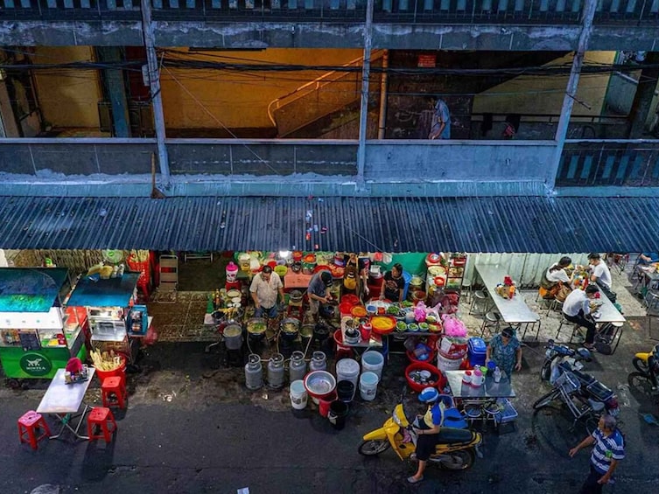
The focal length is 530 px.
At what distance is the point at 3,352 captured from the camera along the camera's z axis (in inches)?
474

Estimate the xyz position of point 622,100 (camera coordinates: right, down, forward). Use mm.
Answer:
(9475, -4755, 17294)

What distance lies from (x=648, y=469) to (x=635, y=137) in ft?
28.5

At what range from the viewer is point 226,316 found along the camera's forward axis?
1399cm

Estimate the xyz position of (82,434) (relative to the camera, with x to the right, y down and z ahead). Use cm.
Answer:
(-531, 403, 1116)

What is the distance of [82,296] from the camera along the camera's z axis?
12299mm

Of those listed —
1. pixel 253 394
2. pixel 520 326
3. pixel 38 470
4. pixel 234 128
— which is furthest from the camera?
pixel 234 128

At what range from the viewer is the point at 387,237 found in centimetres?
1175

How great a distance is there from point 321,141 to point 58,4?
238 inches

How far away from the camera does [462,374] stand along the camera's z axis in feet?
38.8

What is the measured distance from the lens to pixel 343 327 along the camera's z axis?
13171 millimetres

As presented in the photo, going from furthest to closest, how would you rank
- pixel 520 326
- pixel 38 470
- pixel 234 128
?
pixel 234 128
pixel 520 326
pixel 38 470

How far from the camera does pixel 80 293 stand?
12.4 m

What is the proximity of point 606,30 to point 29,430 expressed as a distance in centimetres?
1439

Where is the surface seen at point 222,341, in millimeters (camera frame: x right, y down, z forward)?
(-2798, 2475, 13691)

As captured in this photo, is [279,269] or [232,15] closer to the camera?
[232,15]

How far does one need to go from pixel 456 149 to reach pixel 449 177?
27.1 inches

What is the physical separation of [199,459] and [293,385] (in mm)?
2550

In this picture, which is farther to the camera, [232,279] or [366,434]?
[232,279]

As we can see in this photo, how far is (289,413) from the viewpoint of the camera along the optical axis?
473 inches

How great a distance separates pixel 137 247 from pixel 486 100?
12397 mm

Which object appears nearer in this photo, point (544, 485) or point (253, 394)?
point (544, 485)

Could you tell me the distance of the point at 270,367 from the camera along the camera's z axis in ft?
40.6
